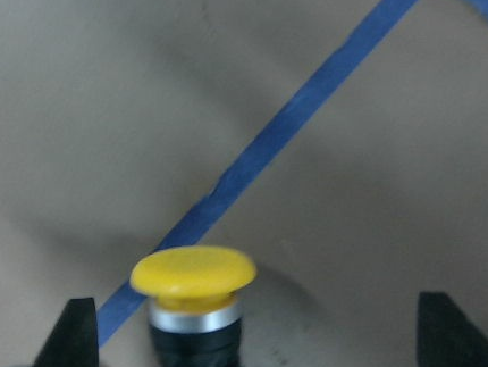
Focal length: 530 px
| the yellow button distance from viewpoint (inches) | 6.1 |
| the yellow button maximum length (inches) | 1.5 |
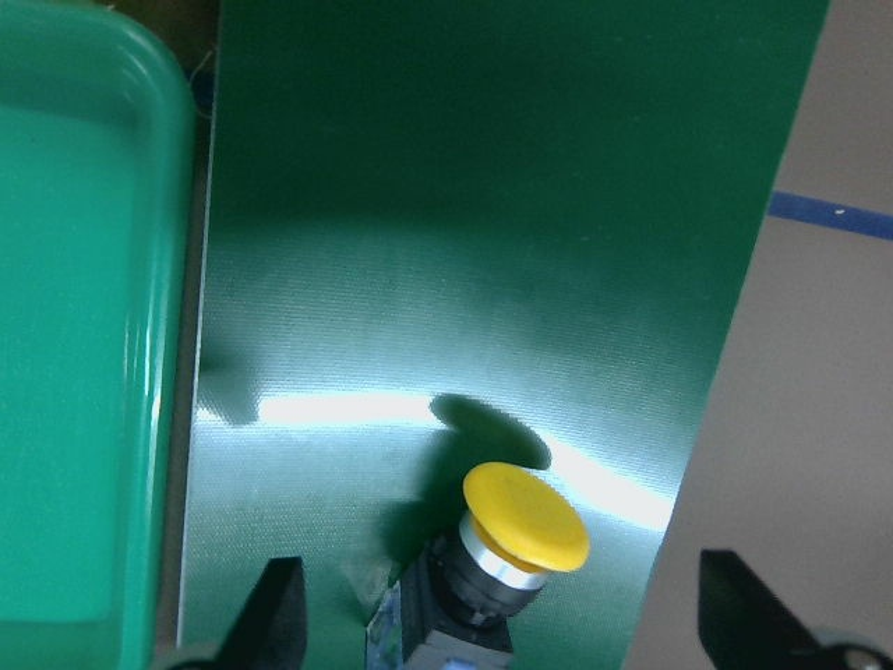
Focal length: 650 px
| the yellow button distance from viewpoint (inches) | 6.5 |
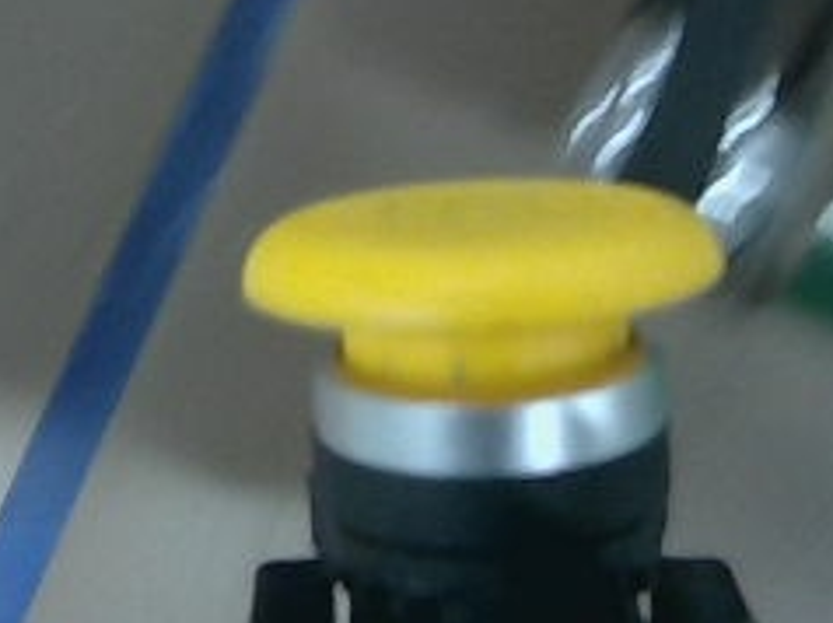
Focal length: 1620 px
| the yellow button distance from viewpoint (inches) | 4.9 |
